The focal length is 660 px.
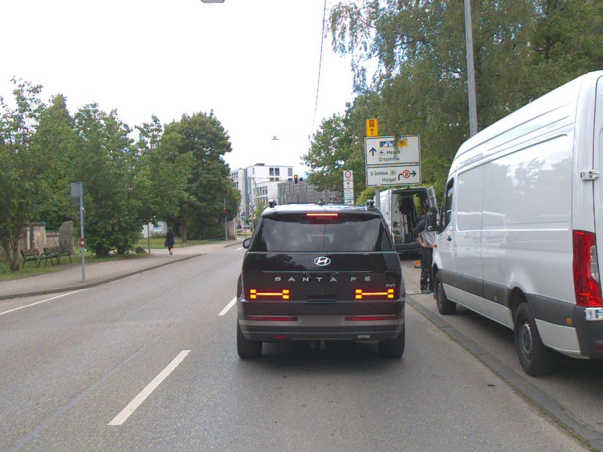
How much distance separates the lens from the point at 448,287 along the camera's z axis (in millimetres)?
10291

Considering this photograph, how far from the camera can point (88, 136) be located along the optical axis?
3368 centimetres

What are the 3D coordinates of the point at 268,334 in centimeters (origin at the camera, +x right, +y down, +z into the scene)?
(-33, 105, 668)

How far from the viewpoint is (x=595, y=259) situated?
16.1 ft

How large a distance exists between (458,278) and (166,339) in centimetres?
415

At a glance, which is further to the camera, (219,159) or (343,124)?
(343,124)

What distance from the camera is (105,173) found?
3209cm

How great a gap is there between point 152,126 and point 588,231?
33.1 m

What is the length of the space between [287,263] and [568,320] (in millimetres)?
2688

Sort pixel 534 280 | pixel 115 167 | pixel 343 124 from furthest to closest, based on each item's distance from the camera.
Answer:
pixel 343 124 → pixel 115 167 → pixel 534 280

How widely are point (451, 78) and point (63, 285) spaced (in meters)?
13.0

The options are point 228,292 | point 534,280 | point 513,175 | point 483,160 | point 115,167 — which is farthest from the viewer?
point 115,167

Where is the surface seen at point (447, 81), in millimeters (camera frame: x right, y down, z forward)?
(4455, -4216, 19948)

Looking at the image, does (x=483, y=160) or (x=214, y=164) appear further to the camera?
(x=214, y=164)

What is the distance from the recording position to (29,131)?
23040mm

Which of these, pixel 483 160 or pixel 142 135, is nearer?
pixel 483 160

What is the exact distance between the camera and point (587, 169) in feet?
16.6

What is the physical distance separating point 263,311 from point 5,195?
62.1ft

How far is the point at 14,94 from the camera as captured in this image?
75.2 feet

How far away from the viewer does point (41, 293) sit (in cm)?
1779

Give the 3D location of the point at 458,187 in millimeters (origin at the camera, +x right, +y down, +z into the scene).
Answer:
(2258, -529, 9415)

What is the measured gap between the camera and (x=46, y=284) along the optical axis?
19932mm

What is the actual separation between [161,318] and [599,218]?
7.65 metres
